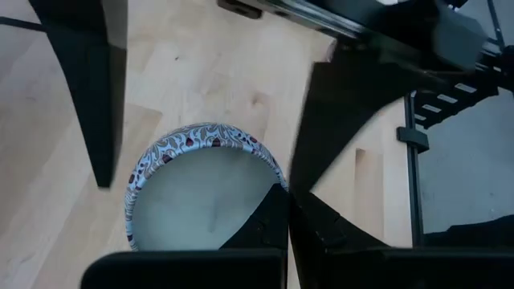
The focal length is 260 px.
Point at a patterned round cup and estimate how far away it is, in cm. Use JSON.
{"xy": [206, 173], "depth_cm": 9.9}
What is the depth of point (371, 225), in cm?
34.9
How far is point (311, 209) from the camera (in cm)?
7.9
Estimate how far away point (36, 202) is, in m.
0.270
